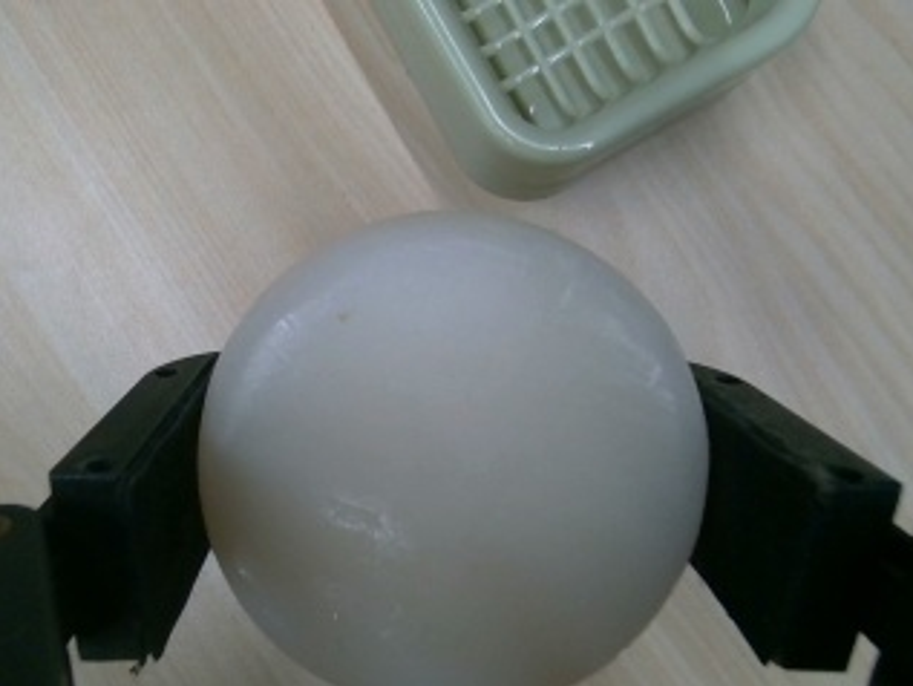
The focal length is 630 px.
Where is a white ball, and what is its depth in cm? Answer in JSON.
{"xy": [453, 428], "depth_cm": 7.1}
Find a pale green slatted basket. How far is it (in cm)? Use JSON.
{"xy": [554, 79], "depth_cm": 15.5}
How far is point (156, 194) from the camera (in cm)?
17.3
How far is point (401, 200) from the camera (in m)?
0.17
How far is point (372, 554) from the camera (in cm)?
7.4
